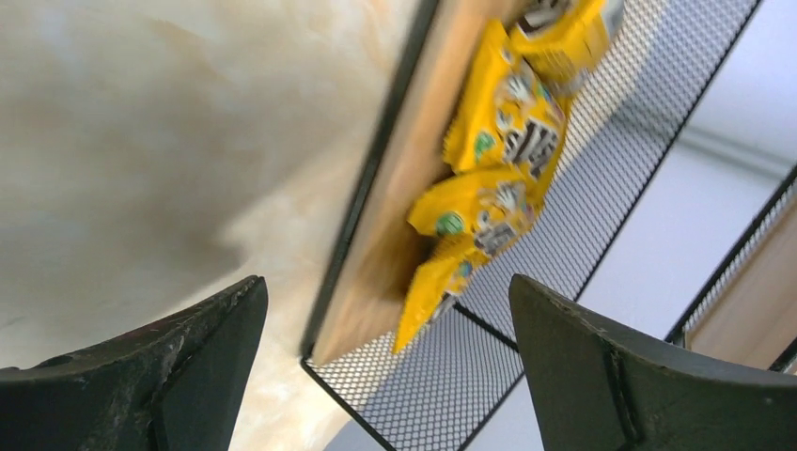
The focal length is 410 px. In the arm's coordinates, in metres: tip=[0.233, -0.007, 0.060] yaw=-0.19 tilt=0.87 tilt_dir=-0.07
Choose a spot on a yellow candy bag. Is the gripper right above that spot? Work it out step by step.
Yellow candy bag: at (505, 131)
Where the gripper would land: (301, 224)
Error right in the picture ≈ 0.098 m
Error up in the picture ≈ 0.016 m
Picture right, in the arm's axes = (cos(yaw), sin(yaw)) = (cos(-0.19), sin(-0.19)) = (0.982, -0.189)
Picture up, in the arm's axes = (-sin(yaw), cos(yaw)) = (0.189, 0.982)
Move = error right × picture right + error up × picture up = 0.098 × (0.982, -0.189) + 0.016 × (0.189, 0.982) = (0.099, -0.003) m
New position = tip + move = (0.233, -0.007) + (0.099, -0.003) = (0.332, -0.010) m
Length of the move = √(0.099² + (-0.003)²) = 0.099 m
Lined up (within 0.02 m)? 0.099 ≥ 0.02, so no
